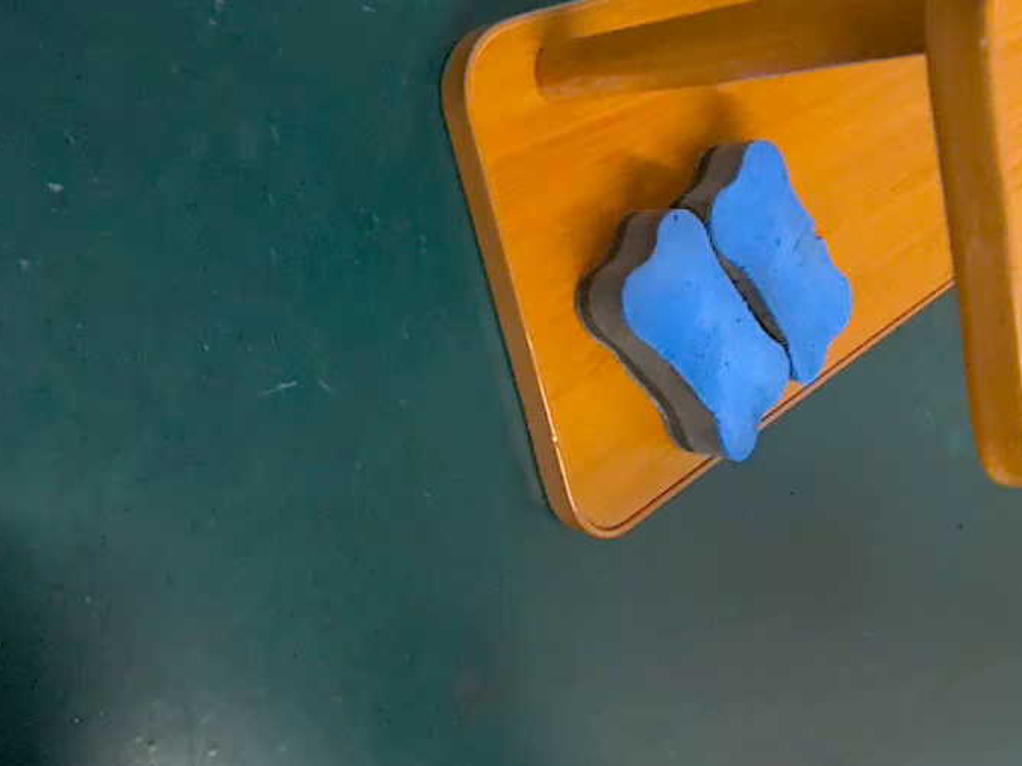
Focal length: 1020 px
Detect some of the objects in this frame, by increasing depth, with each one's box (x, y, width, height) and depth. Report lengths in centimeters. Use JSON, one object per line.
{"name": "blue eraser", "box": [580, 209, 212, 253], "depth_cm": 26.6}
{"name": "blue eraser", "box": [680, 141, 175, 244], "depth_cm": 28.7}

